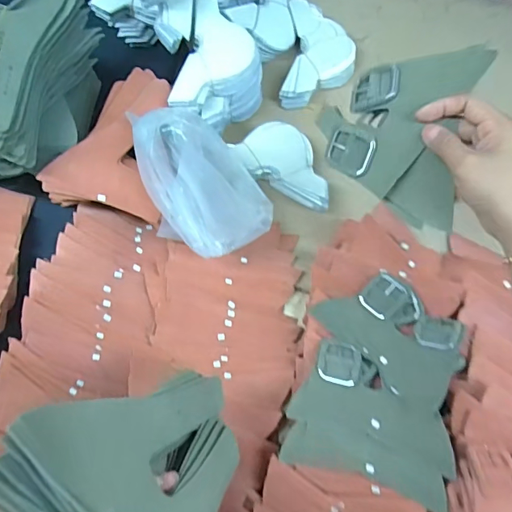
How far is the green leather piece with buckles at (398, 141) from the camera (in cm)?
41.3
